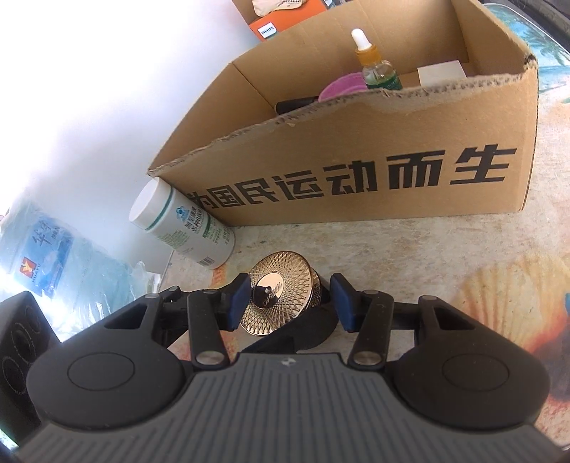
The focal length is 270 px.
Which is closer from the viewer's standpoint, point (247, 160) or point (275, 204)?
point (247, 160)

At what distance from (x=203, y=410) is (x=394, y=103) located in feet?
0.400

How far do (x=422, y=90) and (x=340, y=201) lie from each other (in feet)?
0.354

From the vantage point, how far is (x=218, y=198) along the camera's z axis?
0.786 feet

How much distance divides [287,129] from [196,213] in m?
0.150

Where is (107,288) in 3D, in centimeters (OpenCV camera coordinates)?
(-41.9, 15.8, 49.5)

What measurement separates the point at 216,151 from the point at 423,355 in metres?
0.165

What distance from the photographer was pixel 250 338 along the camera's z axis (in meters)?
0.201

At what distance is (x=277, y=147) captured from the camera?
15.3cm

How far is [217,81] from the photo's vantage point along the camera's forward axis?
315 millimetres

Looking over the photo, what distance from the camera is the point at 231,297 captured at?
0.103m

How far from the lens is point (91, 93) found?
0.656 meters

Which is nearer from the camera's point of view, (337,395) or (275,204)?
(337,395)

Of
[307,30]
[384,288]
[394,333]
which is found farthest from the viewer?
[307,30]

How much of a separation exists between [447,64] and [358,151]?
0.185 m

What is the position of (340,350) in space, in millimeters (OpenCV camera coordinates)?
(32, 81, 149)

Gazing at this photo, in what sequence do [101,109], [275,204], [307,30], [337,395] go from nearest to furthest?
[337,395], [275,204], [307,30], [101,109]

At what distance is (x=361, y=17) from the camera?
23.0cm

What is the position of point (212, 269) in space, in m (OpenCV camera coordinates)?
(-0.084, 0.055, 0.281)

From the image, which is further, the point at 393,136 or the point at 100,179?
the point at 100,179

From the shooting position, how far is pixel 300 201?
20.3 centimetres

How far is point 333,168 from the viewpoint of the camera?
15.6cm

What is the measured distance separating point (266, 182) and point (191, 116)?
0.165 metres
